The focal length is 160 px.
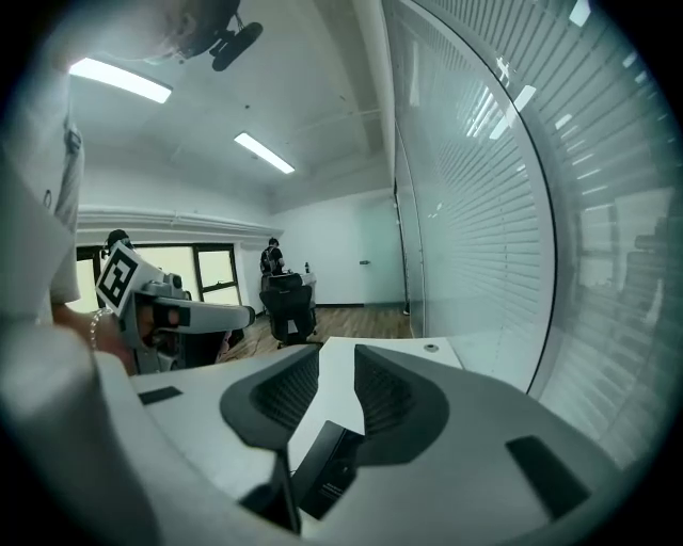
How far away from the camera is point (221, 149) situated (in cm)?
216.7

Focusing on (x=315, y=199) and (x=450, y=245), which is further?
(x=315, y=199)

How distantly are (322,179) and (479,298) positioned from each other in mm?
4052

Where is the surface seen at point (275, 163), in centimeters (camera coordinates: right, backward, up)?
(-113.2, -235.0, 178.0)

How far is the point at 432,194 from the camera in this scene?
77.4 centimetres

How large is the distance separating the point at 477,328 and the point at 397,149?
1.919m

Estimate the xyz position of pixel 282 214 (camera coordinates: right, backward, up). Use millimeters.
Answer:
(-1603, -4034, 1422)

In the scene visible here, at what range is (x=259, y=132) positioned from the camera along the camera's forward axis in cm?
212.9

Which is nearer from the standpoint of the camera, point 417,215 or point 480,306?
point 480,306

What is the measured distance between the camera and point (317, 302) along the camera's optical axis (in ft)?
13.288

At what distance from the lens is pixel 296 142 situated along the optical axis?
2633mm

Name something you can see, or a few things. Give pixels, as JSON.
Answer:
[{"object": "table", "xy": [416, 351]}]

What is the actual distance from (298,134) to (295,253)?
2669 millimetres

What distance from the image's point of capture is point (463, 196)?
0.451 metres

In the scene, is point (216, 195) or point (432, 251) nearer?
point (432, 251)

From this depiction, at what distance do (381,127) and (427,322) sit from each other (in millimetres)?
3291

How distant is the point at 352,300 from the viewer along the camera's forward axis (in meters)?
3.778

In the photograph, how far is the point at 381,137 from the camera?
2.737 meters
